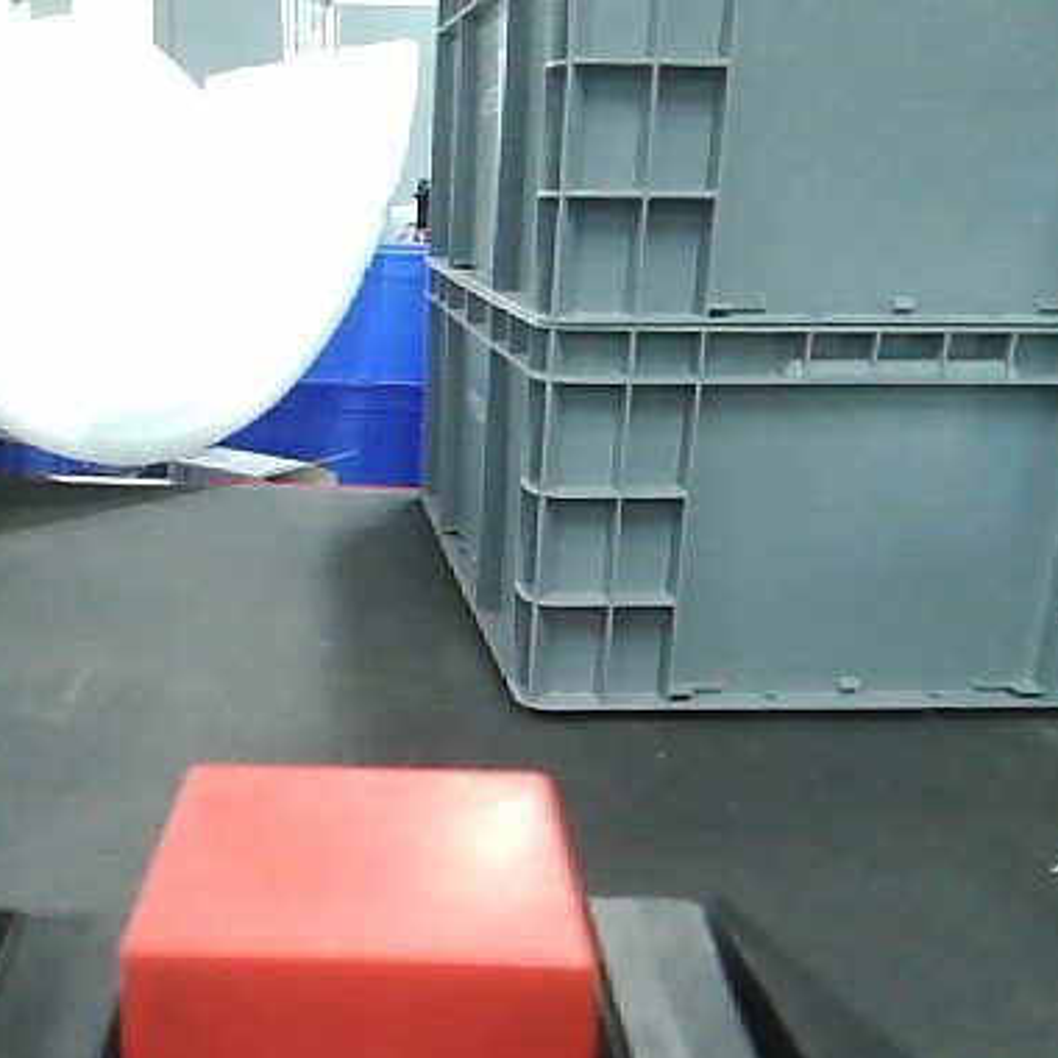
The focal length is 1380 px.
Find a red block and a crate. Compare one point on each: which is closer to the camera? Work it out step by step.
Red block: pixel (357, 953), depth ~ 9.1 cm
Crate: pixel (691, 516), depth ~ 78.5 cm
Comparison: 9.1 < 78.5
Answer: red block
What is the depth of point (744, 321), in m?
0.75
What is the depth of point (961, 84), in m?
0.73
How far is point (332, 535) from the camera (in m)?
1.21
